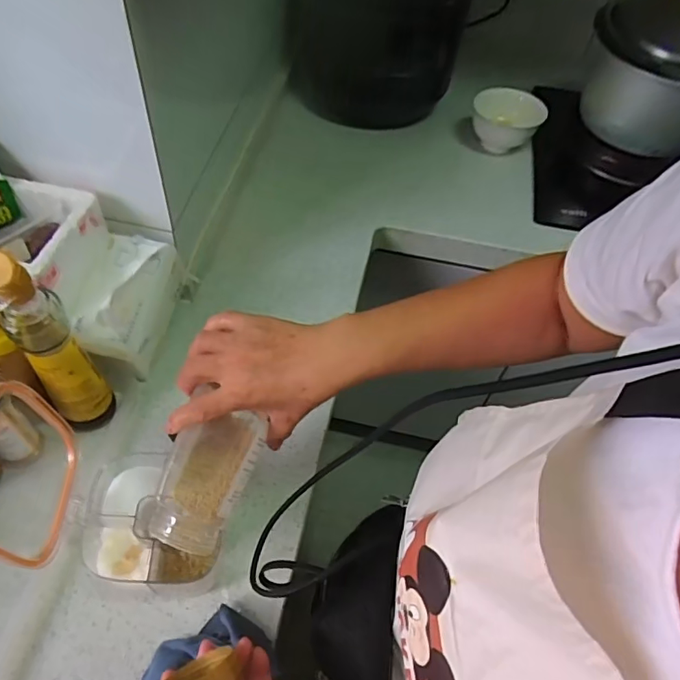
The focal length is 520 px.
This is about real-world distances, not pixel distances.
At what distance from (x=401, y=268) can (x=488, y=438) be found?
0.696m

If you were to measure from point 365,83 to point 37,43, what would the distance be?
1.947 feet

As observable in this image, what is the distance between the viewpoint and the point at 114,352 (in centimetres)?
58.9

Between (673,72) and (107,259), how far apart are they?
0.853m

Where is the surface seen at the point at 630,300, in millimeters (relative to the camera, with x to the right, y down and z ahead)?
(138, -15, 273)

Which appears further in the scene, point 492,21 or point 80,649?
point 492,21

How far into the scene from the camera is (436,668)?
0.248 meters

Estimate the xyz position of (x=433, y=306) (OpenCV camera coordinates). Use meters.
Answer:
(0.069, -0.020, 0.414)

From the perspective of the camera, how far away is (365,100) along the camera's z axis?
1.018 m

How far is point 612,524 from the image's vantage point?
0.220 metres

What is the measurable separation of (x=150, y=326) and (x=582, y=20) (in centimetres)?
113.9

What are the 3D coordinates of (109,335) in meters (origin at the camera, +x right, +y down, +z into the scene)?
(-0.274, -0.001, 0.590)

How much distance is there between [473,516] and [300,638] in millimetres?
331

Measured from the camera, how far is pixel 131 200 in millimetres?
708

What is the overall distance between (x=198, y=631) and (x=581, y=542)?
0.398 m

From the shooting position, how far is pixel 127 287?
1.979 ft

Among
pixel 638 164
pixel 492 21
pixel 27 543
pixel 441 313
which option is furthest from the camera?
pixel 492 21

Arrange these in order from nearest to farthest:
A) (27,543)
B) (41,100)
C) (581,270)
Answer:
1. (581,270)
2. (27,543)
3. (41,100)

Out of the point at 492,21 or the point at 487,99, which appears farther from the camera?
the point at 492,21

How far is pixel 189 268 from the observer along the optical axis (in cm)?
72.9

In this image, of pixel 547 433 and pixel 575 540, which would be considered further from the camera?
pixel 547 433

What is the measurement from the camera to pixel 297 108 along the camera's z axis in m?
1.094

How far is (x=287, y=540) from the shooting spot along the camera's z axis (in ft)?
1.761
